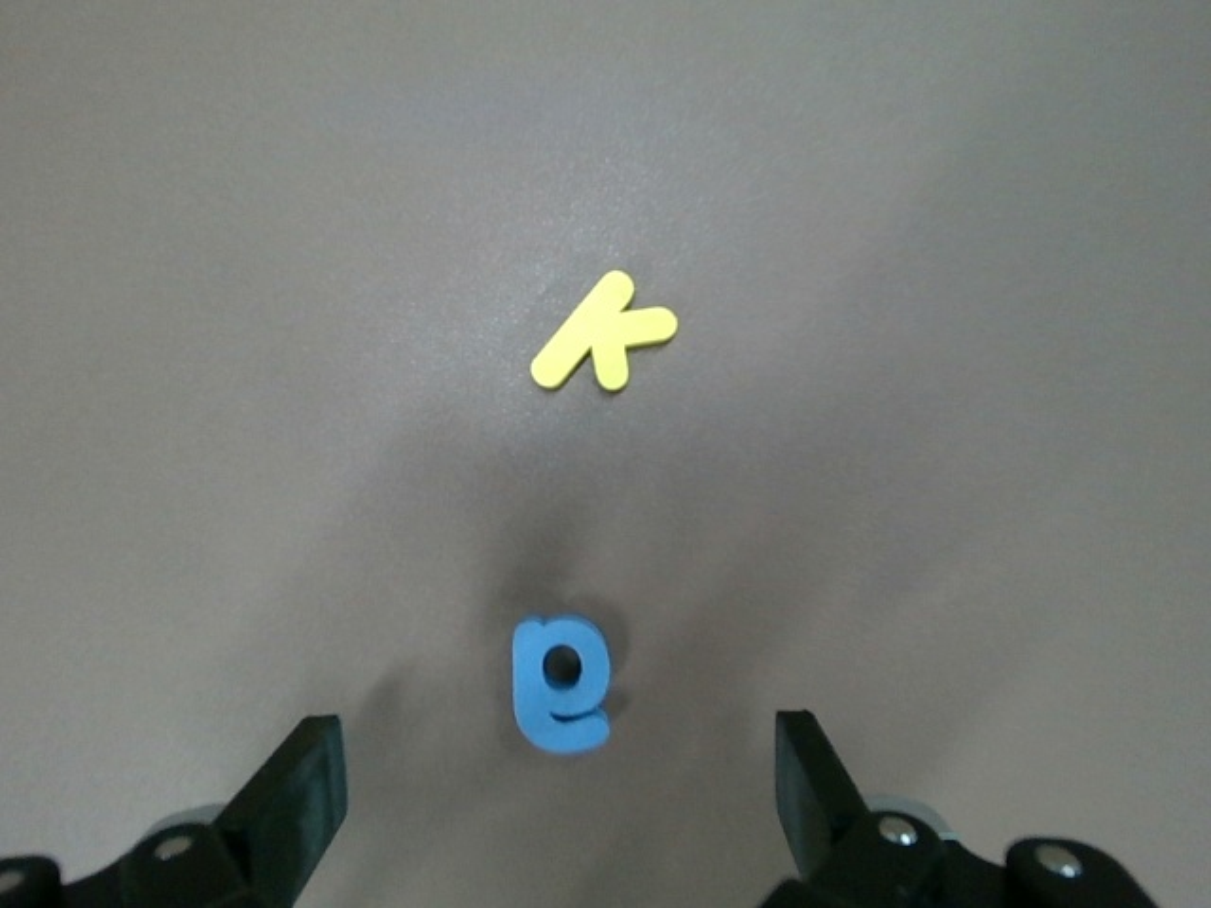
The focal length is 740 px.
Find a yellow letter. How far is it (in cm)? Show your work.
Location: (602, 339)
Endpoints: (567, 316), (629, 369)
Span in pixels = √((629 − 567)² + (369 − 316)²) = 82 px
True span ≈ 2.0 cm
Distance = focal length × true span / span in pixels = 740 × 2.0 / 82 = 18.0 cm
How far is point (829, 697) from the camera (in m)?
0.19
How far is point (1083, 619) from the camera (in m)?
0.19
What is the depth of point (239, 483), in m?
0.18
